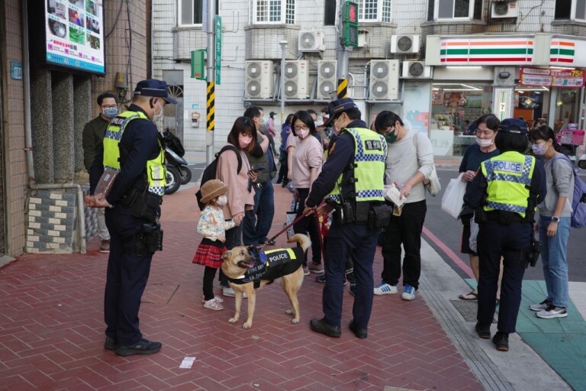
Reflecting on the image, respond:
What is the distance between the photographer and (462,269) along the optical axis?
25.8 ft

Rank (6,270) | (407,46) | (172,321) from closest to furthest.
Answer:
1. (172,321)
2. (6,270)
3. (407,46)

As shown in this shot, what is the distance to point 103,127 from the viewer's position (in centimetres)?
707

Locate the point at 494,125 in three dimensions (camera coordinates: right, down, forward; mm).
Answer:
(1949, -677, 5871)

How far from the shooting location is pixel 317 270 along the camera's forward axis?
23.7 feet

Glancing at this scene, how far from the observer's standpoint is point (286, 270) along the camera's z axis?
5.36 metres

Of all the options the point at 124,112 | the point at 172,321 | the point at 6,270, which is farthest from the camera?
the point at 6,270

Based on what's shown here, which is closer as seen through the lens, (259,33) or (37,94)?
(37,94)

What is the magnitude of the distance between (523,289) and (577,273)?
1.32 m

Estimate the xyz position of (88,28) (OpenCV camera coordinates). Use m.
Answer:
(-2.94, -2.40, 8.72)

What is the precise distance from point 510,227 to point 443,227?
567cm

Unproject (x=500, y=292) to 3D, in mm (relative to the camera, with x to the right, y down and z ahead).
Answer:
(1765, 819, 5141)

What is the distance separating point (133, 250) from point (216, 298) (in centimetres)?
159

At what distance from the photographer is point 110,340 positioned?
4.70 meters

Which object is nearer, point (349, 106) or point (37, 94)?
point (349, 106)

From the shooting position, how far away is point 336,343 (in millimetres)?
5098

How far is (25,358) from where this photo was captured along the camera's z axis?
14.8 feet

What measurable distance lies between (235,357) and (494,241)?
2.32m

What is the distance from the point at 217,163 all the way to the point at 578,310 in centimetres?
395

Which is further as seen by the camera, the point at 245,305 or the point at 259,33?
the point at 259,33

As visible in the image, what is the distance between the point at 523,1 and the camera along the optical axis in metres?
21.5

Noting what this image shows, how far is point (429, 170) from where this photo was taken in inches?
237

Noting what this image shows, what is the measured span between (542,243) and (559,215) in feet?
1.06
